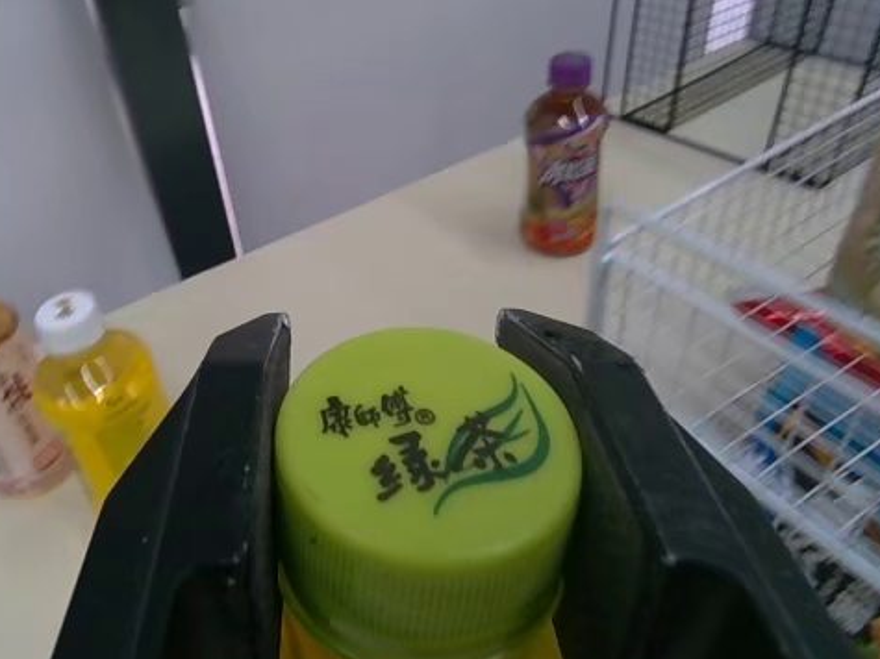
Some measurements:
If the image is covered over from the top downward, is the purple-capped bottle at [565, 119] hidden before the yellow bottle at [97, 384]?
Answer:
yes
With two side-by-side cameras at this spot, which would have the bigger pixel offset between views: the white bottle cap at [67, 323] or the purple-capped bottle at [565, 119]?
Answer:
the white bottle cap
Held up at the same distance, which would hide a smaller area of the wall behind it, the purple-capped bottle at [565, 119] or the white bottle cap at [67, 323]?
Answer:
the white bottle cap
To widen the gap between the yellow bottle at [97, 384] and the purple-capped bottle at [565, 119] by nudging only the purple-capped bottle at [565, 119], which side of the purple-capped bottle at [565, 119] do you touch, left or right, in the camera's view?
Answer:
left
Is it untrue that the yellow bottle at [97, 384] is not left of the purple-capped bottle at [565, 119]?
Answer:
yes
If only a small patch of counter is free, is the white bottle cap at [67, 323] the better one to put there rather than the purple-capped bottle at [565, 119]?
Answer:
yes
